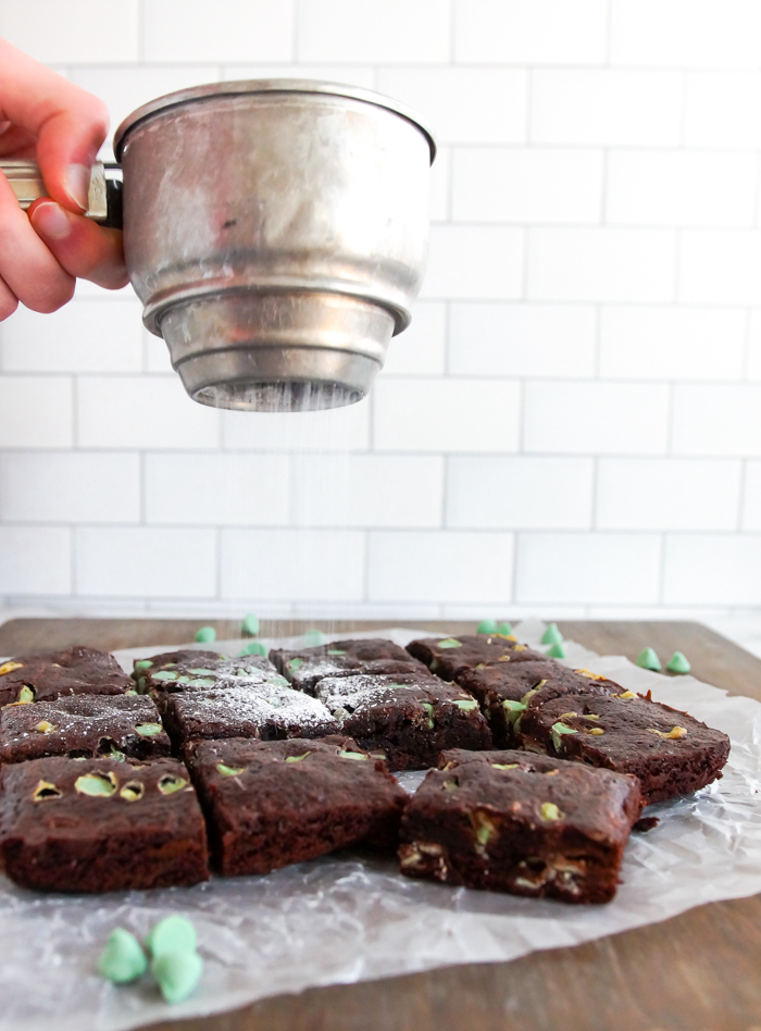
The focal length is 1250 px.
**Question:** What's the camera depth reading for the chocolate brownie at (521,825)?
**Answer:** 32.7 centimetres.

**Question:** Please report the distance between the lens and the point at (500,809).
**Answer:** 33.0 centimetres.

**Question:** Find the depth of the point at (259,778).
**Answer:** 35.1 centimetres.

